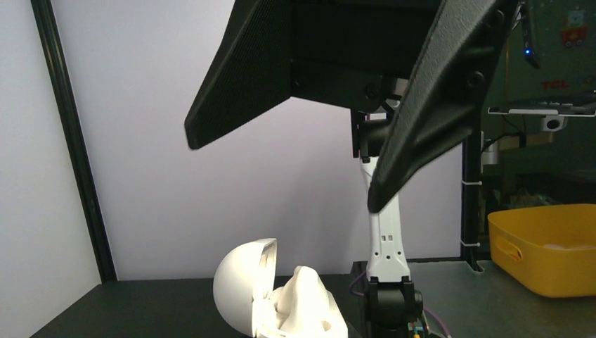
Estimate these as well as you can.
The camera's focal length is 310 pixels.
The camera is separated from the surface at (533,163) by 2362 millimeters.
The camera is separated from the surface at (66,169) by 791 millimeters.
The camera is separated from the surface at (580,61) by 2126 millimeters.
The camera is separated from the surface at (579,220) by 770 millimeters.
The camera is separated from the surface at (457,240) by 798 millimeters.
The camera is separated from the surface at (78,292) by 806 millimeters.
